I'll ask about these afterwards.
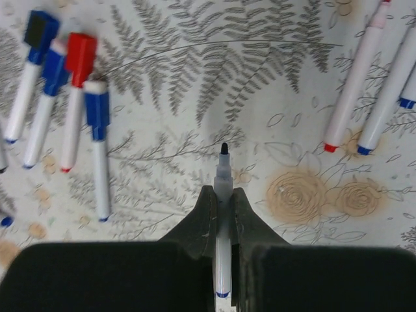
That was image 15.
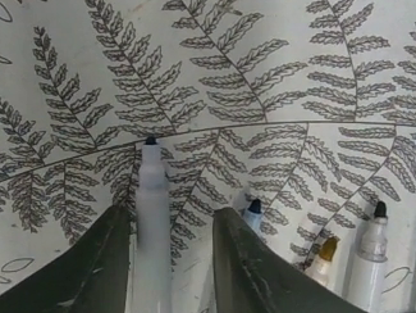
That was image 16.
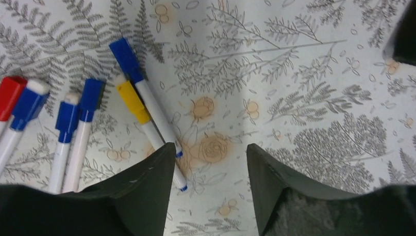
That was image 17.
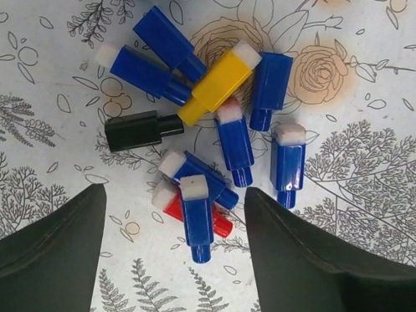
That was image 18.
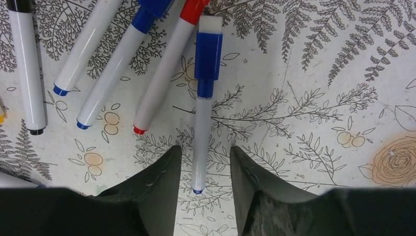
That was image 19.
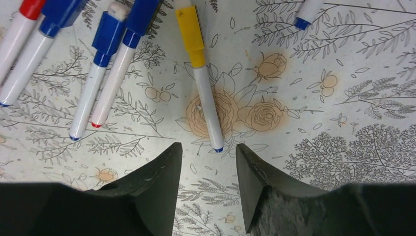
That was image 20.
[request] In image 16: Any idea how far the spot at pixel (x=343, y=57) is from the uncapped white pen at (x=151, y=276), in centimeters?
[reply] 8.0
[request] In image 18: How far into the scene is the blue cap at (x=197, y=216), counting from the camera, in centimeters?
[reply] 15.8
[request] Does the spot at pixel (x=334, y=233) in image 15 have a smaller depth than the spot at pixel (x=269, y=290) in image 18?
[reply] no
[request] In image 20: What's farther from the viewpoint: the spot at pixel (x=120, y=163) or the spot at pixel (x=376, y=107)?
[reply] spot at pixel (x=120, y=163)
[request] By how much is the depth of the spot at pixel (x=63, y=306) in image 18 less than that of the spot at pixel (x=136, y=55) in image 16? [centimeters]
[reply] 5.0
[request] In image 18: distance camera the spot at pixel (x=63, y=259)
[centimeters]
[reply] 9.2
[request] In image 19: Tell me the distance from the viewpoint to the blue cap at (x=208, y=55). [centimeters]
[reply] 11.5
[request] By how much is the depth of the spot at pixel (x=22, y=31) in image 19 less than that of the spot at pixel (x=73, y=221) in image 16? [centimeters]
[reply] 3.8
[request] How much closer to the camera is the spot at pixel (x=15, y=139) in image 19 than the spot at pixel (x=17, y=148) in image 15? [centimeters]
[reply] 9.1
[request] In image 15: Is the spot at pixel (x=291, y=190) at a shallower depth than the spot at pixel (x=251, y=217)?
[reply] no
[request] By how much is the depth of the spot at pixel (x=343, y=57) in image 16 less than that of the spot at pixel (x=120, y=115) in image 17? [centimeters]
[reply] 3.6
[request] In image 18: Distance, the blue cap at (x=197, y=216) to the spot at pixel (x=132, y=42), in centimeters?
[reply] 7.9
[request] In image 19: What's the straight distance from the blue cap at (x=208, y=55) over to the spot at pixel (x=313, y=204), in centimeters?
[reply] 9.0
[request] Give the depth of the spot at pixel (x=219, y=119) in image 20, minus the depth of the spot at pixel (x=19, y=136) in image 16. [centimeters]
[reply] 2.4
